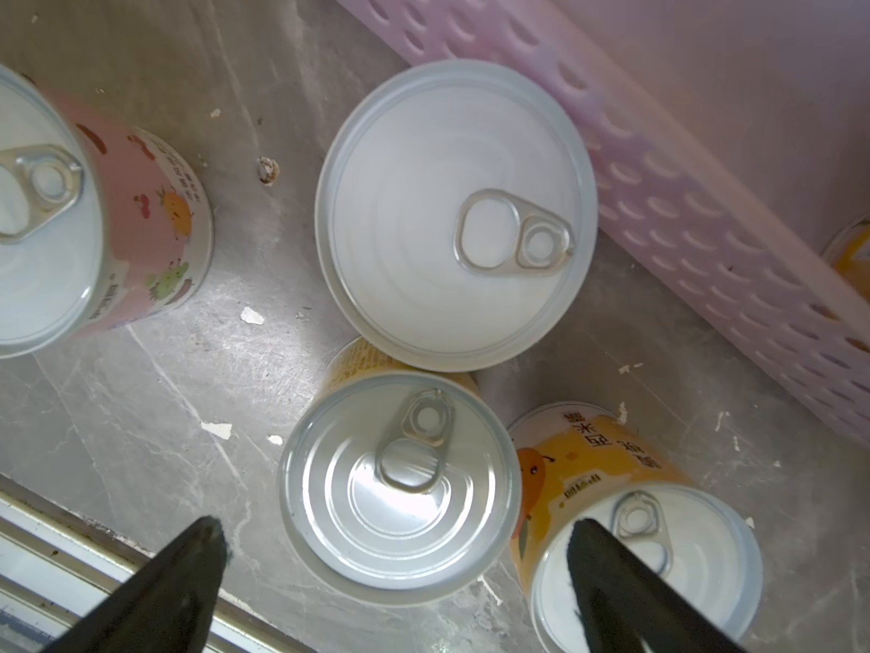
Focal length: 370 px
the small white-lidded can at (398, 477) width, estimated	7.6 cm
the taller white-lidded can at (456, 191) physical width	7.7 cm
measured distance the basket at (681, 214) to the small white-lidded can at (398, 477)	10.3 cm
